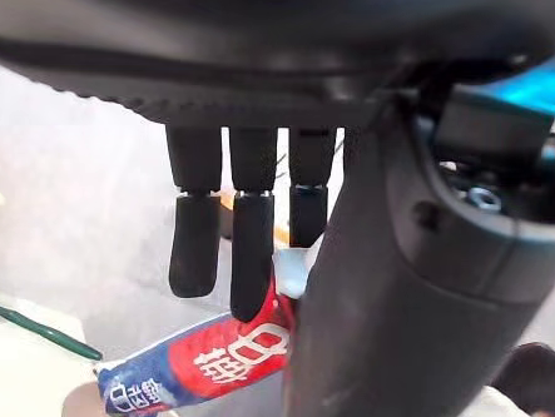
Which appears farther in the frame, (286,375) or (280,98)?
(286,375)

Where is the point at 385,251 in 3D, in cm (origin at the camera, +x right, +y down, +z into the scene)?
(1.8, 0.7, 6.1)

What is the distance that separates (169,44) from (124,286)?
21.01 inches

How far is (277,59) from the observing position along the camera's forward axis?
4.9 cm

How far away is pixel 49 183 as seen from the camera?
444 mm

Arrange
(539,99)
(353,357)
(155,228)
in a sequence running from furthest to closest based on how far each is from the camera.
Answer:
(155,228) > (353,357) > (539,99)

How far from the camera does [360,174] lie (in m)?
0.067

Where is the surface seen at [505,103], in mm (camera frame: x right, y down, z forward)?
(32, -15, 51)

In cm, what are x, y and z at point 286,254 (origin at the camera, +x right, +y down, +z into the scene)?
(0.3, 1.5, 12.3)

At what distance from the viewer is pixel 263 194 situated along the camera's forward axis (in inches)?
5.41

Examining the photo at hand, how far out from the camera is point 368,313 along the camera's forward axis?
0.218 ft

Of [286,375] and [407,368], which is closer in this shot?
[407,368]

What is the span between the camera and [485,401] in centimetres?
70.0

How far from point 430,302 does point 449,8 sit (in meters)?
0.042

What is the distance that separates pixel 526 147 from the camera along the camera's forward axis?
5.5 cm

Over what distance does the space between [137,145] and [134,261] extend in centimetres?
15.8

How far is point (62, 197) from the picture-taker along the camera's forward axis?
17.94 inches

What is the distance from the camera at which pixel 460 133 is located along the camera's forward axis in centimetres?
5.5

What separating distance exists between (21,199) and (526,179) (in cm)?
49.6

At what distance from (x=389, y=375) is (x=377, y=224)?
2.9 cm

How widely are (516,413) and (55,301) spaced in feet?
2.513

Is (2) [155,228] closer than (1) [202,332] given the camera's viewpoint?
No

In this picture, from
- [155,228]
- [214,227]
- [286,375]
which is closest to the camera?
[286,375]
